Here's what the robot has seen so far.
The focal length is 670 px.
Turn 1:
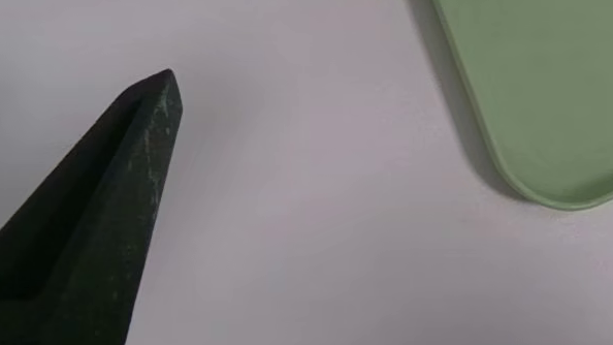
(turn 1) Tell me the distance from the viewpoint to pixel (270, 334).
Depth: 260 millimeters.
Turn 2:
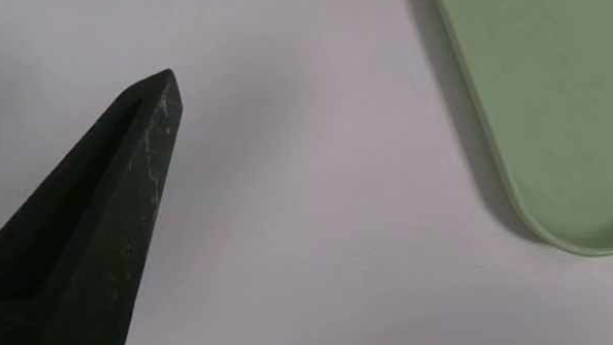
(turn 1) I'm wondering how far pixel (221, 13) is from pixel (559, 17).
Around 138 millimeters, point to point.
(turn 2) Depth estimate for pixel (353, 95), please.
Close to 234 millimeters.
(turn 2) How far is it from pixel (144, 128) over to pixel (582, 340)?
It's about 197 millimeters.
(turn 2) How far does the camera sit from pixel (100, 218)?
Pixel (100, 218) sits about 89 millimeters away.
